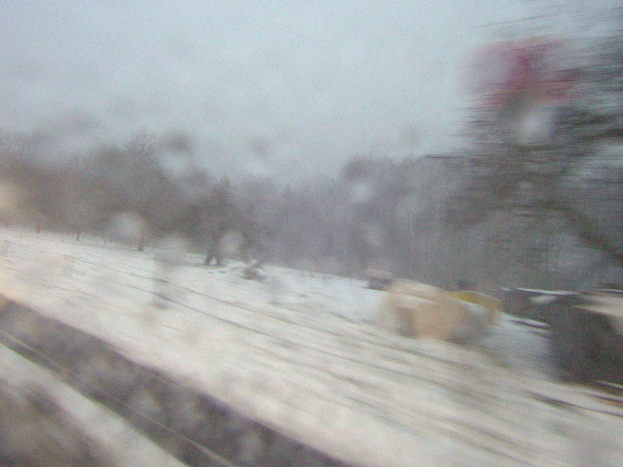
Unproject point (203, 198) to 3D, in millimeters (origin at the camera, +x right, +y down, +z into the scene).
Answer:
(-6282, -1959, 22674)

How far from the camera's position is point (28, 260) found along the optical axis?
9.16 metres

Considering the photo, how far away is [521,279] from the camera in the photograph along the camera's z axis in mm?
2164

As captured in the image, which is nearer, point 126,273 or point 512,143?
point 512,143

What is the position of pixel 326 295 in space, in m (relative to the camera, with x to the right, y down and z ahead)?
(0.58, 2.39, 15.15)

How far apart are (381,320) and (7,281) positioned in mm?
7071

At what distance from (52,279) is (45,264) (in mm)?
2649

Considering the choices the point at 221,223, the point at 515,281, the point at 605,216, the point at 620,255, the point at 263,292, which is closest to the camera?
the point at 515,281

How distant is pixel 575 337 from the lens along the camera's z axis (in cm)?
583

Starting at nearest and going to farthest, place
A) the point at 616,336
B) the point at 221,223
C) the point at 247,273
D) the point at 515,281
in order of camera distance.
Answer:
the point at 515,281 < the point at 616,336 < the point at 247,273 < the point at 221,223

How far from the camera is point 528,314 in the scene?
52.4 ft

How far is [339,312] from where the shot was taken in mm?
10438

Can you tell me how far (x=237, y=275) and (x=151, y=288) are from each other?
906 centimetres

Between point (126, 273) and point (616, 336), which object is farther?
point (126, 273)

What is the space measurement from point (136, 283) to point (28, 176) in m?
34.7

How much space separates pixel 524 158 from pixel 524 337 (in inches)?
429

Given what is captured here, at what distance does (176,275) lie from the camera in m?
12.7

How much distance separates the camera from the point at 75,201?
108 feet

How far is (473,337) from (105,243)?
103 ft

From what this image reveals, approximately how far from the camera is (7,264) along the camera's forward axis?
7.73 m

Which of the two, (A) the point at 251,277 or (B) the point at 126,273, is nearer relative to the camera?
(B) the point at 126,273

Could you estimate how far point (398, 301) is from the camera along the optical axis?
8.60 metres

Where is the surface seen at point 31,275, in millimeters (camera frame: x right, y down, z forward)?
(-4875, 716, 6794)
